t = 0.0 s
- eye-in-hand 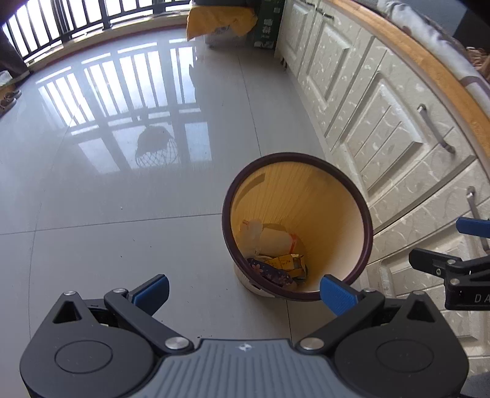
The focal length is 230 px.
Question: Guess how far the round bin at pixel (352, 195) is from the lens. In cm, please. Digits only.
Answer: 36.7

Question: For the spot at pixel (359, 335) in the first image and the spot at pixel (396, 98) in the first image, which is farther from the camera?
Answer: spot at pixel (396, 98) in the first image

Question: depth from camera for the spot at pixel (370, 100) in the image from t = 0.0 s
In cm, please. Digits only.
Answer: 40.5

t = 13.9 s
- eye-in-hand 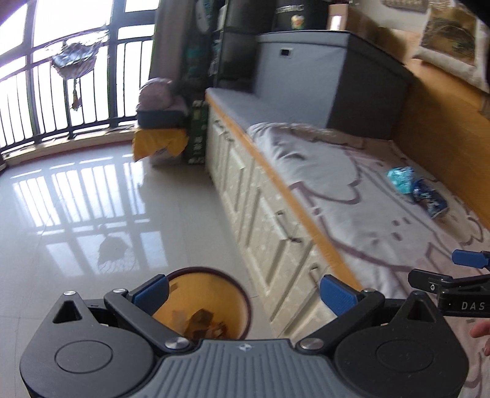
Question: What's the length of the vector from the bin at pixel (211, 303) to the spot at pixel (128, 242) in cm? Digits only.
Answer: 52.7

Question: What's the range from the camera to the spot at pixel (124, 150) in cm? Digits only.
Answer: 156.7

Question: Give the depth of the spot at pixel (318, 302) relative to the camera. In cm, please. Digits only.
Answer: 43.2

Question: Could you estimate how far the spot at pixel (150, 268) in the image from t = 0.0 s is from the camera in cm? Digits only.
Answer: 53.1

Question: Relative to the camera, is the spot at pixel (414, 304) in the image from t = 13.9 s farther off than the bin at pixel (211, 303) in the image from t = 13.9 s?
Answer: no

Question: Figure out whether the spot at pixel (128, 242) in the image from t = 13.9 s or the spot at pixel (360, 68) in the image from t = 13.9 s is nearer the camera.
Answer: spot at pixel (360, 68) in the image from t = 13.9 s

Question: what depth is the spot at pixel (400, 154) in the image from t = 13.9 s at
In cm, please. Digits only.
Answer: 68.3

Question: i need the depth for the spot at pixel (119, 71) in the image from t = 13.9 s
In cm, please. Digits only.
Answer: 130.9

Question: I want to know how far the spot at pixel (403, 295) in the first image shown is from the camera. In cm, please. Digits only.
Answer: 36.6

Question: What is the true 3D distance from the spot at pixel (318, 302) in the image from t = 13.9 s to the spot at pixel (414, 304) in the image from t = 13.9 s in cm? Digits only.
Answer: 38.9

